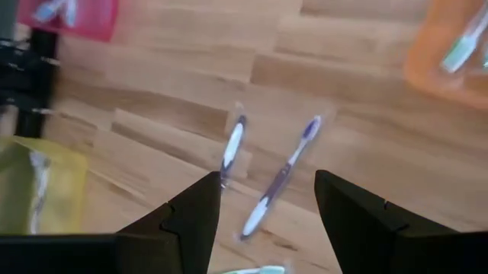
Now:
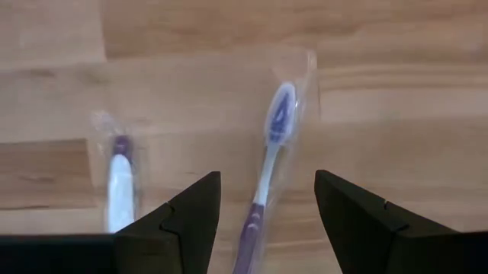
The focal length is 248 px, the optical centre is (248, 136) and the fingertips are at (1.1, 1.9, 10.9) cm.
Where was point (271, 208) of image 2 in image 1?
[294, 168]
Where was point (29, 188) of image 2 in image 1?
[198, 125]
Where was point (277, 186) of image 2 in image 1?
[300, 158]
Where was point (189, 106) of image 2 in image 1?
[275, 111]
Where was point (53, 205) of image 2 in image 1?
[206, 135]
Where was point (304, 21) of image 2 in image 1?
[336, 91]
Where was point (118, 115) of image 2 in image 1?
[245, 106]
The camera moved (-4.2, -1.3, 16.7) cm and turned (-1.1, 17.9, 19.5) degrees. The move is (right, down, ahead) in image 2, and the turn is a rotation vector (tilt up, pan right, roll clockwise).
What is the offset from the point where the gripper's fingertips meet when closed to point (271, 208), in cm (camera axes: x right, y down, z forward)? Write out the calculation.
Match in image 1: (294, 168)
Lens distortion: small
Corrected for the turn = (294, 168) rotated by (1.1, -17.9, -19.5) degrees = (224, 159)
Disparity in y = 159 − 208 = -49 px
Pixels from centre = 159 − 136 = 23 px
Depth = (focal length × move down − pixels from centre × move ahead) ÷ disparity = (248 × (-1.3) − 23 × 16.7) ÷ (-49) = (-322.4 − 384.1) ÷ (-49) = -706.5 ÷ (-49) = 14.4 cm
Right of the camera = (x − centre x) × depth ÷ focal length = (271 − 248) × 14.4 ÷ 248 = 1.3 cm
Down from the camera = (y − centre y) × depth ÷ focal length = (208 − 136) × 14.4 ÷ 248 = 4.2 cm
Offset = (right, down, depth) − fingertips = (1.3, 4.2, 14.4) − (1.1, 1.9, 10.9) = (0.2, 2.3, 3.5) cm
Between the fingers? no
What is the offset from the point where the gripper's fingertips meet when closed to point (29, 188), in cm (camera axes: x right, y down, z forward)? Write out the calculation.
Match in image 1: (198, 125)
Lens distortion: small
Corrected for the turn = (198, 125) rotated by (1.1, -17.9, -19.5) degrees = (109, 152)
Disparity in x = 109 − 29 = 80 px
Pixels from centre = 109 − 248 = -139 px
Depth = (focal length × move right − pixels from centre × move ahead) ÷ disparity = (248 × (-4.2) − (-139) × 16.7) ÷ 80 = (-1041.6 − (-2321.3)) ÷ 80 = 1279.7 ÷ 80 = 16.0 cm
Right of the camera ≈ -14.4 cm
Down from the camera ≈ 3.4 cm
Offset = (right, down, depth) − fingertips = (-14.4, 3.4, 16.0) − (1.1, 1.9, 10.9) = (-15.5, 1.5, 5.1) cm
Between the fingers? no
